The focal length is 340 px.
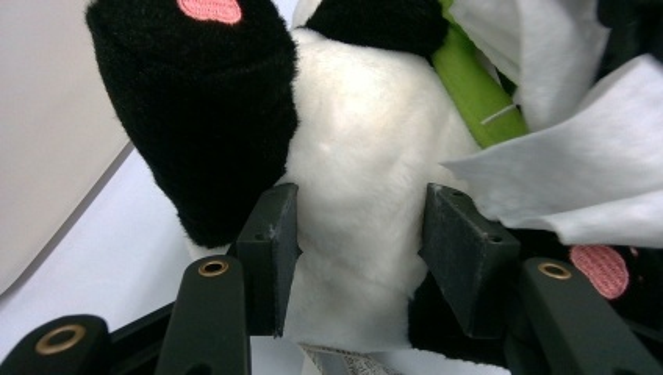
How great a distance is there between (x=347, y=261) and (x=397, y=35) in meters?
0.079

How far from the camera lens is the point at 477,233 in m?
0.071

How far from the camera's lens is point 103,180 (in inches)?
8.66

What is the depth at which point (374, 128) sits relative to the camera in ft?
0.360

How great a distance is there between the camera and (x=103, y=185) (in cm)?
22.1

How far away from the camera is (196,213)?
0.112 metres

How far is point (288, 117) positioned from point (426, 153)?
4.1 cm

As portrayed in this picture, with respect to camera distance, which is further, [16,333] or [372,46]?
[16,333]

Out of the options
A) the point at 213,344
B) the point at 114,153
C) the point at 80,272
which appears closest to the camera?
the point at 213,344

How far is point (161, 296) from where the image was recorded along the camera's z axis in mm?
183

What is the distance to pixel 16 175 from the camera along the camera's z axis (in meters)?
0.164

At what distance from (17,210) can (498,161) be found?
217mm

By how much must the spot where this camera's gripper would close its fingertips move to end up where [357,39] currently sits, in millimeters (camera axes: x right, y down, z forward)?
(-1, -58, 3)

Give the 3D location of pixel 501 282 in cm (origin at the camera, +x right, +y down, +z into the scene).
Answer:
(3.5, 1.9, 6.9)

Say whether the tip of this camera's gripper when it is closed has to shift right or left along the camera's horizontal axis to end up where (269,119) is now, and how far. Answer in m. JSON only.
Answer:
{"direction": "left", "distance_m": 0.025}

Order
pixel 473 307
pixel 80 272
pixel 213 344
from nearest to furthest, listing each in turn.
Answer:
1. pixel 213 344
2. pixel 473 307
3. pixel 80 272

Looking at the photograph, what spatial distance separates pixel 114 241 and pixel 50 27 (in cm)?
11.6

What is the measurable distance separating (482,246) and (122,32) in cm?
9.0

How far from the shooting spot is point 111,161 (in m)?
0.221

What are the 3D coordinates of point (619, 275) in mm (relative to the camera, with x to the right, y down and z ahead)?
(73, 22, 85)

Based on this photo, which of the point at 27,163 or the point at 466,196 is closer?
the point at 466,196

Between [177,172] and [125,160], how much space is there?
0.166 meters

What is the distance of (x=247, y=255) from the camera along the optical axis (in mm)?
69

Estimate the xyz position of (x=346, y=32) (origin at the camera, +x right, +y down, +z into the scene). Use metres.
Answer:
(0.005, -0.051, 0.110)

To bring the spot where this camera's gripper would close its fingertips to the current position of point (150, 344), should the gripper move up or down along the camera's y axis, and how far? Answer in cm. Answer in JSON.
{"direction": "down", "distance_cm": 2.1}

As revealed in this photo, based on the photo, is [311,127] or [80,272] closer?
[311,127]

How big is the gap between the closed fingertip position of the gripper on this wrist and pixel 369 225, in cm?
1.7
